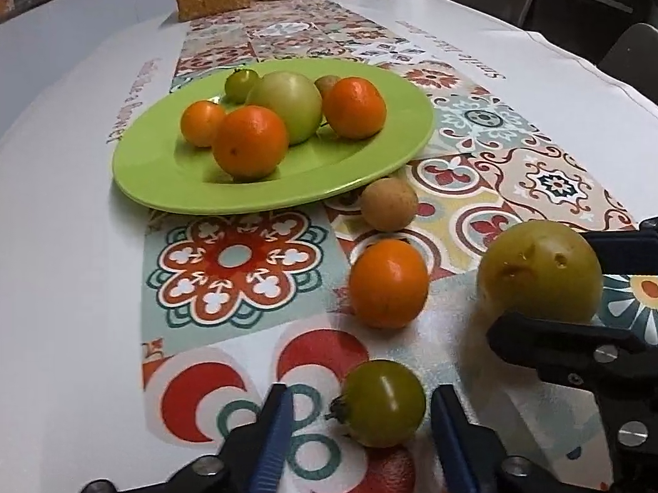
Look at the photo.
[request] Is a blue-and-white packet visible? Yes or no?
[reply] No
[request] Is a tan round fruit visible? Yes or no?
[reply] Yes
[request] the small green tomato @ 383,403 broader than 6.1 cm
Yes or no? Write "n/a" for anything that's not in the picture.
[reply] No
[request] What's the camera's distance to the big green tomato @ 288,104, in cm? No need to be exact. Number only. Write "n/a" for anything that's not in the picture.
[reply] 20
